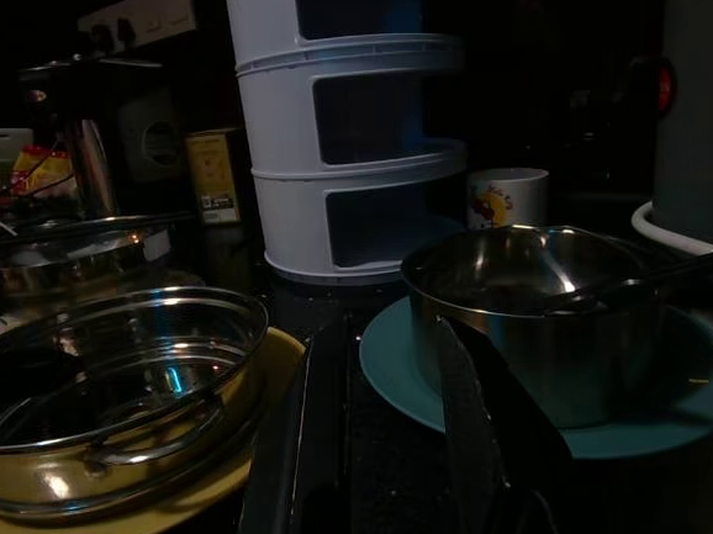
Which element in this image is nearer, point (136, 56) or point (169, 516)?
point (169, 516)

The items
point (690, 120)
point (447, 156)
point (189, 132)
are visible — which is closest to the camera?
point (690, 120)

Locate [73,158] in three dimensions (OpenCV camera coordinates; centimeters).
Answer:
(-39.4, -15.1, 68.4)

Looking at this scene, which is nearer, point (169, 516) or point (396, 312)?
point (169, 516)

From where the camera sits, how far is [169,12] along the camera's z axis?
2.680 feet

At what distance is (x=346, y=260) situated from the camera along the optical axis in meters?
0.50

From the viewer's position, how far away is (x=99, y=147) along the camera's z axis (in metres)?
0.67

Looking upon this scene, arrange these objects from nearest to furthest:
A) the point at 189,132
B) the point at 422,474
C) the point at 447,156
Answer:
1. the point at 422,474
2. the point at 447,156
3. the point at 189,132

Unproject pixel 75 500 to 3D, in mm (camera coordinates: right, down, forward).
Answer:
(-119, 99, 211)

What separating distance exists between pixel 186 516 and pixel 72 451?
0.05m

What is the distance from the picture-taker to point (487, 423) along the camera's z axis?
74mm

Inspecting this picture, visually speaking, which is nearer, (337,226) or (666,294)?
(666,294)

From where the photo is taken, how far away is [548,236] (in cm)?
34.3

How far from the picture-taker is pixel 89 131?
659mm

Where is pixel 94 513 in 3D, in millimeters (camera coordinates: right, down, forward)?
(-112, 105, 212)

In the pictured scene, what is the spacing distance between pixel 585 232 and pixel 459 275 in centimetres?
8.7

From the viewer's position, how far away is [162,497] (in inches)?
8.71

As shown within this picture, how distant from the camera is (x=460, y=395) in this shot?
86 mm

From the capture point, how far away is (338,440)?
7.2 cm

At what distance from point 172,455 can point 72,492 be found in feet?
0.14

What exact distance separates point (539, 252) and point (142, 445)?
268 millimetres

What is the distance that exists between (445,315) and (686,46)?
0.29 meters

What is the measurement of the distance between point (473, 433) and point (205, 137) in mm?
756
